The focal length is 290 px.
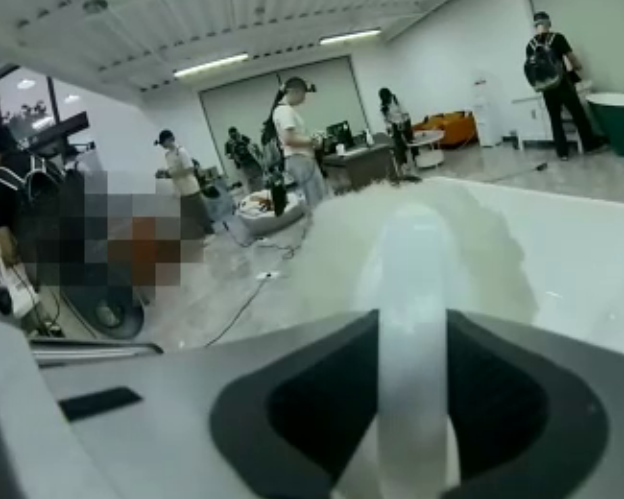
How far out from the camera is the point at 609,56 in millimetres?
1566

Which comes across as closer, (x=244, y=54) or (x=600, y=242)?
(x=600, y=242)

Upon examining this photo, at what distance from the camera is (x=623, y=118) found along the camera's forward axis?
142.8 centimetres

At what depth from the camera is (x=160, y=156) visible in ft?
18.31

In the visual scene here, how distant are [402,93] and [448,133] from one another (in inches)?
69.23

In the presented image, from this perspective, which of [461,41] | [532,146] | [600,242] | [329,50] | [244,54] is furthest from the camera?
[329,50]

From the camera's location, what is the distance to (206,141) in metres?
5.55

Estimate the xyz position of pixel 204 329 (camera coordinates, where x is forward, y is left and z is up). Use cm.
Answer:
(232.7, 81.7, -60.7)

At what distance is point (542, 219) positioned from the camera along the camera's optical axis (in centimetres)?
94.5

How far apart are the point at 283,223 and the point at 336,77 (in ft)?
10.62

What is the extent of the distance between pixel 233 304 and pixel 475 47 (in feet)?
15.44

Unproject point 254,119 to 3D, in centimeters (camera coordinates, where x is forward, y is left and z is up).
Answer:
(535.2, 120.3, 237.9)

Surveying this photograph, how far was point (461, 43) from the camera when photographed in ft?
11.29

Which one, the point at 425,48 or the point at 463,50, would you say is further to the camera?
the point at 425,48

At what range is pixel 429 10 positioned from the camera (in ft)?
11.73

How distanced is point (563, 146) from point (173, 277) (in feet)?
15.70

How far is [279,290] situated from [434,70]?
15.491 ft

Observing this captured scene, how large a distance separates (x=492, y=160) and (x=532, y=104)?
906mm

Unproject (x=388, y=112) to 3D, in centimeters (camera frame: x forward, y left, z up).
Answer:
(405.5, -111.1, 211.4)

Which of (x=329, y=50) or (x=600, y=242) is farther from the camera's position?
(x=329, y=50)

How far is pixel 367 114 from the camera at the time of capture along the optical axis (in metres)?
5.20

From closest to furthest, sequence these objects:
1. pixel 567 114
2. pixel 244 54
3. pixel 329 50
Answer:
pixel 567 114
pixel 244 54
pixel 329 50

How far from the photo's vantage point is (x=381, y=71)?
5.30m
